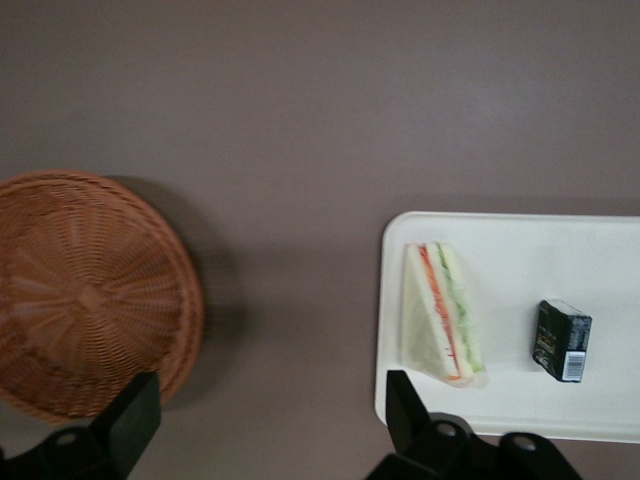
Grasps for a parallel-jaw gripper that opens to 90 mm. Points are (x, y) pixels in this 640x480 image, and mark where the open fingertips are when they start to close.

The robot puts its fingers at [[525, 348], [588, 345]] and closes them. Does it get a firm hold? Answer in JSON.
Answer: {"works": true}

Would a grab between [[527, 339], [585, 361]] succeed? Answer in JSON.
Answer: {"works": true}

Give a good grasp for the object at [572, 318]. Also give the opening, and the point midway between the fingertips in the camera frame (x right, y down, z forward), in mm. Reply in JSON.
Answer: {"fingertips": [[526, 334], [590, 341]], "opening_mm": 69, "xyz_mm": [258, 102, 421]}

